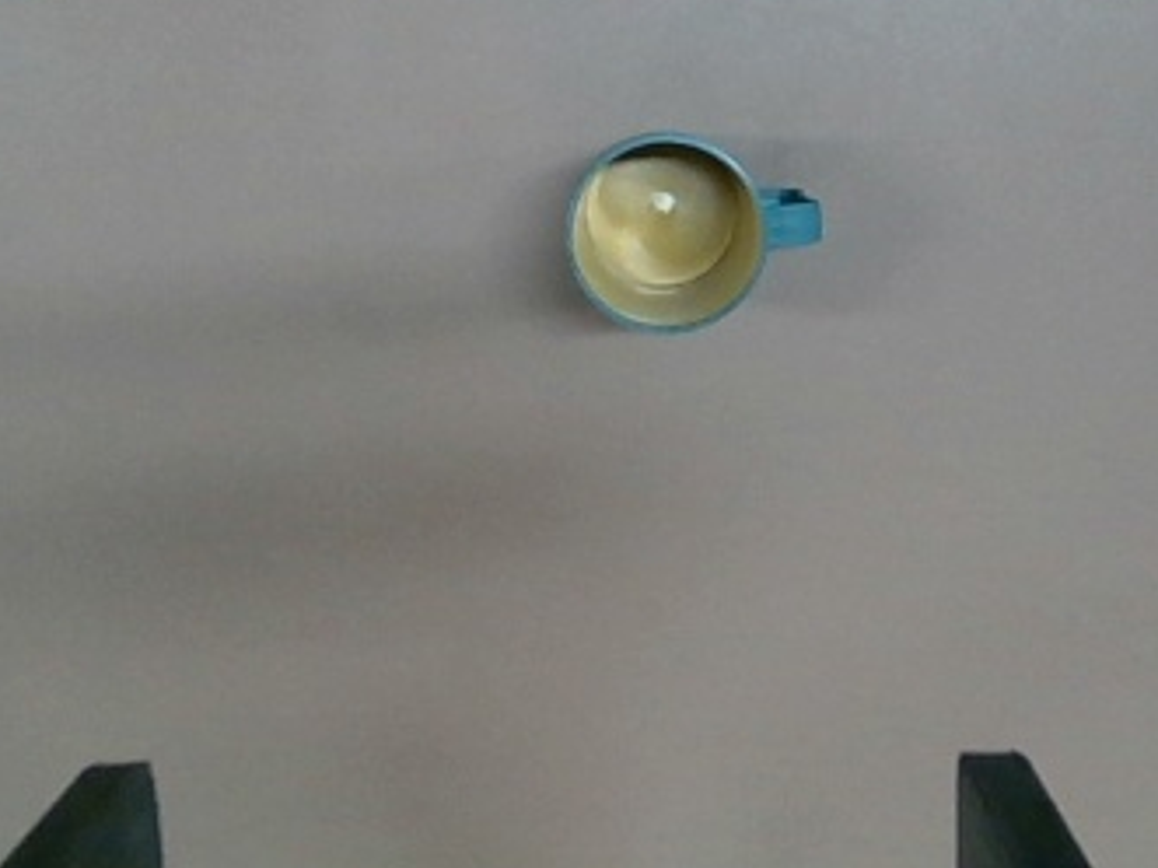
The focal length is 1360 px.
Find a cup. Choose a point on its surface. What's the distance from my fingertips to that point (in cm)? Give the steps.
Where the fingertips would meet: pixel (559, 782), depth ≈ 16.4 cm
Cup: pixel (676, 229), depth ≈ 64.4 cm
Ahead = object depth − fingertip depth = 64.4 − 16.4 = 48.0 cm
Right of the fingertips ≈ 2.4 cm
Down from the fingertips ≈ -8.8 cm
Distance = √(ahead² + right² + down²) = √(48.0² + 2.4² + (-8.8)²) = 48.9 cm
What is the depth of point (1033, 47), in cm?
63.2
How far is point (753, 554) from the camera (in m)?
0.674
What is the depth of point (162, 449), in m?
0.668
